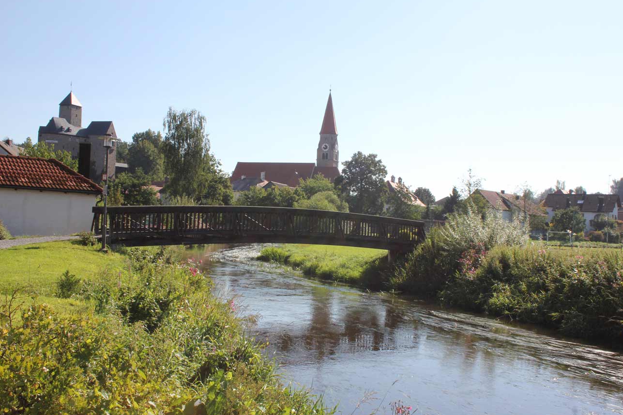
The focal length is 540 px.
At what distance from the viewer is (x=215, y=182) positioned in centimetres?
6118

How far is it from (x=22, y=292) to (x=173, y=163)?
49542 millimetres

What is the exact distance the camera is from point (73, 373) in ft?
13.7

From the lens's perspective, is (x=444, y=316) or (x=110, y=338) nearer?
(x=110, y=338)

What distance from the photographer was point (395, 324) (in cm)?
1498

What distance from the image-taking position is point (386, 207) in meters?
72.0

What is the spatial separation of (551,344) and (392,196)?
54.2 metres

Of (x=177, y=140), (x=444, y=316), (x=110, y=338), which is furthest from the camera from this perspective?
(x=177, y=140)

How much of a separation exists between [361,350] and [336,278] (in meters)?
13.8

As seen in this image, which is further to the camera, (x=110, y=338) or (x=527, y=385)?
(x=527, y=385)

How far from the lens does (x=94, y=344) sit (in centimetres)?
477

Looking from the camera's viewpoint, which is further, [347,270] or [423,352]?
[347,270]

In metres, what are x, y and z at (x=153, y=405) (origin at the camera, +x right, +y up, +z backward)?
(-1.09, -1.36, -3.70)

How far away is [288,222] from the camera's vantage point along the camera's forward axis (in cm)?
2208

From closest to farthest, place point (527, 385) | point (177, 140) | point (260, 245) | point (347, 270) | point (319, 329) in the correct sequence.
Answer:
1. point (527, 385)
2. point (319, 329)
3. point (347, 270)
4. point (260, 245)
5. point (177, 140)

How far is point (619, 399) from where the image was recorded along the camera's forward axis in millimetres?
9069

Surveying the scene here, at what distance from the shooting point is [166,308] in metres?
8.71

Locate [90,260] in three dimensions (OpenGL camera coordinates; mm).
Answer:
(-6082, -1469, -14901)

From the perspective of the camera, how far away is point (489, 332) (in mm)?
14291

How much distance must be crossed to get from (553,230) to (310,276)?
4254 cm

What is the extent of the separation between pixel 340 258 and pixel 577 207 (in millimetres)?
59751

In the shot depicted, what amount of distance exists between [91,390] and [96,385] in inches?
8.9

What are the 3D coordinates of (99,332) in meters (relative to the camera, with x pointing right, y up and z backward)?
(-2.03, -1.20, -5.18)
